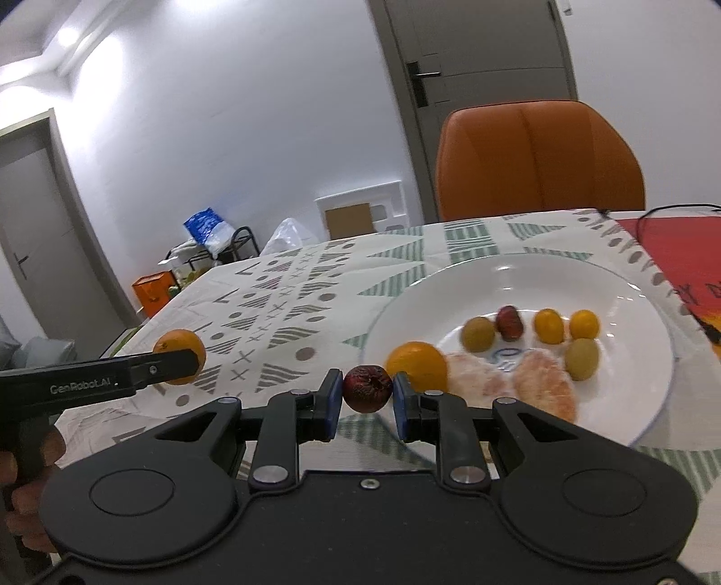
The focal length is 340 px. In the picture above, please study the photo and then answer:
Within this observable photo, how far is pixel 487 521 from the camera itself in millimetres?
43

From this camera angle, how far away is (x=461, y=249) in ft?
1.23

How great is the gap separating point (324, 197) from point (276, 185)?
0.28 metres

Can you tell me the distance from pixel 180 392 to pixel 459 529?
12.70 inches

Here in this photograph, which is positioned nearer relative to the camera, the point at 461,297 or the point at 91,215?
the point at 461,297

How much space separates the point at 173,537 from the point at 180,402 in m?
0.29

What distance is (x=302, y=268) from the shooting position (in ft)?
1.51

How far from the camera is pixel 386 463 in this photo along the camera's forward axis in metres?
0.18

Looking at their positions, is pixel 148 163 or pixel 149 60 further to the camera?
pixel 148 163

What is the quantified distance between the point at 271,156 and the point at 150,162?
0.94 meters

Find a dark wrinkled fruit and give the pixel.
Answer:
(367, 388)

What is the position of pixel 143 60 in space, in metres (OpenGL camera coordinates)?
(-1.447, 1.508, -1.363)

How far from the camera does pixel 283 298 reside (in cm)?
39.7

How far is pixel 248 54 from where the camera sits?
133.9cm

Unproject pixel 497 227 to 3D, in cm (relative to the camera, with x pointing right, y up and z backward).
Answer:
(16.6, 9.1, -41.3)

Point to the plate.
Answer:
(406, 306)

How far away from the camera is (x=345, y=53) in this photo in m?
1.30

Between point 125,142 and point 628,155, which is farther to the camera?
point 125,142

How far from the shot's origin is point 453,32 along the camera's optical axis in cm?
114.9
